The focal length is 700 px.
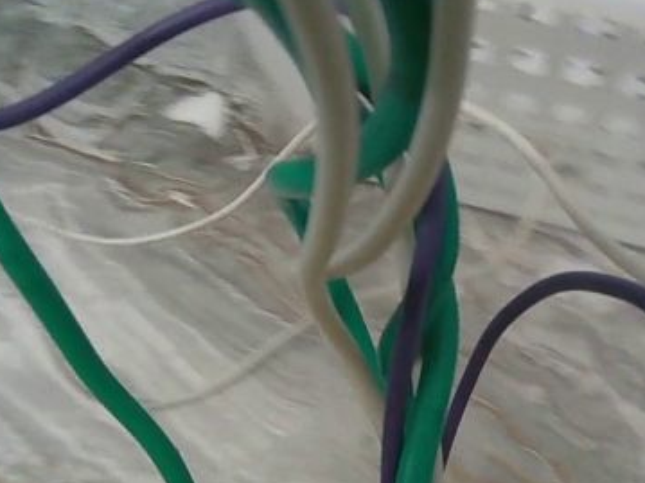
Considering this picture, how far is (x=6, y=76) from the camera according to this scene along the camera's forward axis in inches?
10.02

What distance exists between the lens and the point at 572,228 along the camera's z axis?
0.624 feet

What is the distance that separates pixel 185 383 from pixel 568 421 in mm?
96

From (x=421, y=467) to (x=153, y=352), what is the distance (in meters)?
0.13

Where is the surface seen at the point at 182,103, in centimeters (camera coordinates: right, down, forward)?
(-4.5, -4.5, 24.1)

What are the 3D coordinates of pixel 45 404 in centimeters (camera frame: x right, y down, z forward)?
(-6.7, 4.0, 17.8)

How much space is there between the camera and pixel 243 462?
0.17 meters

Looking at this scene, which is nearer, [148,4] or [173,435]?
[173,435]

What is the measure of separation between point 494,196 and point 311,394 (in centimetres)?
7.1

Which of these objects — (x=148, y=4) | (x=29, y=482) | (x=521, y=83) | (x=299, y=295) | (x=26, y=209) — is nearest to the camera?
(x=521, y=83)

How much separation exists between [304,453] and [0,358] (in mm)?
83

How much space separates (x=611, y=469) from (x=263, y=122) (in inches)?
5.84

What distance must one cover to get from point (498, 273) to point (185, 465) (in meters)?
0.10

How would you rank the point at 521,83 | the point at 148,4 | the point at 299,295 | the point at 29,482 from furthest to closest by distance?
the point at 148,4, the point at 299,295, the point at 29,482, the point at 521,83

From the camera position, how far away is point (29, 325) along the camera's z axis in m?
0.19

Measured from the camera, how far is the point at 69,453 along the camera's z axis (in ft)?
0.56

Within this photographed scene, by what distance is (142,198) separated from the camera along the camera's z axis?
217 mm

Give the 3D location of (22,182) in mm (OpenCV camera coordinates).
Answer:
(-89, -17, 224)

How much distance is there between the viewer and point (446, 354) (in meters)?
0.07

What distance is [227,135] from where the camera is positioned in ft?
0.76

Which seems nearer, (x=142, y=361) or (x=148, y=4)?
(x=142, y=361)

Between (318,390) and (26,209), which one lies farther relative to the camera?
(26,209)

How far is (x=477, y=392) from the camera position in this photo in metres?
0.17
